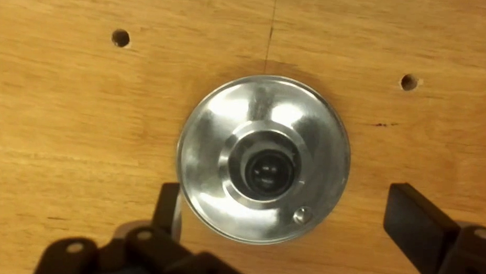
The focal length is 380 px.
- gripper opening for the lid at (x=263, y=153): 9.3 cm
- the lid at (x=263, y=153) range from camera: 19.4 cm
